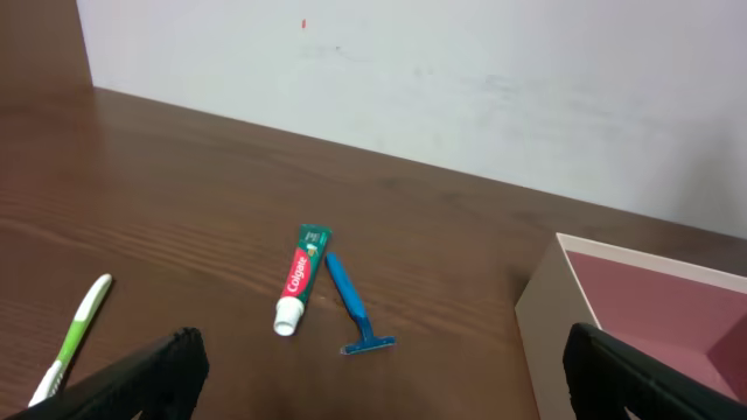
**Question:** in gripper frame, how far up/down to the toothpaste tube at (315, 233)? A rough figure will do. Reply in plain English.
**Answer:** The TCP, moving up or down in the gripper's frame to center on the toothpaste tube at (315, 233), needs to go 12 cm down.

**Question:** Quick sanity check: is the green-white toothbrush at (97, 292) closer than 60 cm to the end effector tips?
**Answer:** Yes.

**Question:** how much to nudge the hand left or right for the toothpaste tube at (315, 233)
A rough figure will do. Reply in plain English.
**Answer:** Around 6 cm left.

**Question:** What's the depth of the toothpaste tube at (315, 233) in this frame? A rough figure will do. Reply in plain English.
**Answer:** Looks like 39 cm.

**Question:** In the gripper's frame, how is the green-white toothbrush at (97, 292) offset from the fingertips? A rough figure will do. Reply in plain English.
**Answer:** You'd move 21 cm left, 11 cm down and 15 cm forward.

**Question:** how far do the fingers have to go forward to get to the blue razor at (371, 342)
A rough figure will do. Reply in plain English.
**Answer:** It's 15 cm.

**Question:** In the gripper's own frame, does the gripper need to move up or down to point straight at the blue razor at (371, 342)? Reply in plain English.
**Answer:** For pointing at the blue razor at (371, 342), the required vertical shift in the gripper's frame is down.

